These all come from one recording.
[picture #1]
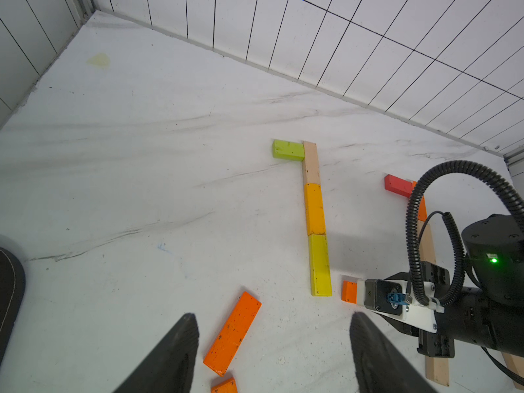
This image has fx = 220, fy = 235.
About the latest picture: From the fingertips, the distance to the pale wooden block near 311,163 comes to 350 mm.
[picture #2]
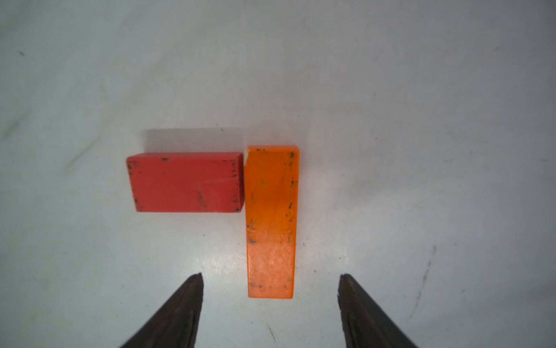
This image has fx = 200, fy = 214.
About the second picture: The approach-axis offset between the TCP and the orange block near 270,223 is 20 mm.
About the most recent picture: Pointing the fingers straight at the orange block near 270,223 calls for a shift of 1 mm left and 19 mm up.
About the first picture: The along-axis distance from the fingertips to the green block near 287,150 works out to 345 mm.
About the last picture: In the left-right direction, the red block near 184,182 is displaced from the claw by 46 mm left.
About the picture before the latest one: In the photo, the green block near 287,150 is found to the right of the gripper.
